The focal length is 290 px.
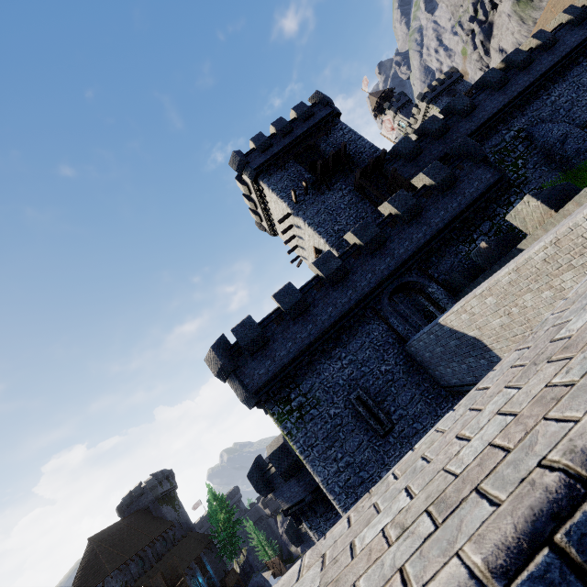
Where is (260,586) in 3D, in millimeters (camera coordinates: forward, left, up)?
(45000, 4992, -44930)

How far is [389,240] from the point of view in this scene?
17.5m

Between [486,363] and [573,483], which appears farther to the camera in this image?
[486,363]

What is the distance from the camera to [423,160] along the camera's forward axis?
880 inches

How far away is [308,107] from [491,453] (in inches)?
1263

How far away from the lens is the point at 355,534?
1.15 meters

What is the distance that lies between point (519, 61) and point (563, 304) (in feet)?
111

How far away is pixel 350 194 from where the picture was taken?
2486 cm

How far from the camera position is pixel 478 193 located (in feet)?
58.3

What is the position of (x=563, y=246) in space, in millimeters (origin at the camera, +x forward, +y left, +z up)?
(4875, -4487, 785)

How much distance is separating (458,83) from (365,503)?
84.5 metres

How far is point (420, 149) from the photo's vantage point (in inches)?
879

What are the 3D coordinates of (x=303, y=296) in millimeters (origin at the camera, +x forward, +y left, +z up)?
(16438, -539, -180)

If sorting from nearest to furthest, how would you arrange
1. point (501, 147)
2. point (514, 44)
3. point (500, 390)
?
point (500, 390) < point (501, 147) < point (514, 44)

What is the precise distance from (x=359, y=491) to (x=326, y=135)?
27.5 meters

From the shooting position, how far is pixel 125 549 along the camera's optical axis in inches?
1582

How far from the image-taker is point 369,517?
118 cm

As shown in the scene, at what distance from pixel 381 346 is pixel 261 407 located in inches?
288

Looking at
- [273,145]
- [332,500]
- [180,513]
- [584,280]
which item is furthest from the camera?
[180,513]

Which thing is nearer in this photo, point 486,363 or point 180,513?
point 486,363

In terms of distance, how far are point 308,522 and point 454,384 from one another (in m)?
13.3

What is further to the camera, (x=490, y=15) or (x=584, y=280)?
(x=490, y=15)

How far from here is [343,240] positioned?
2350 cm
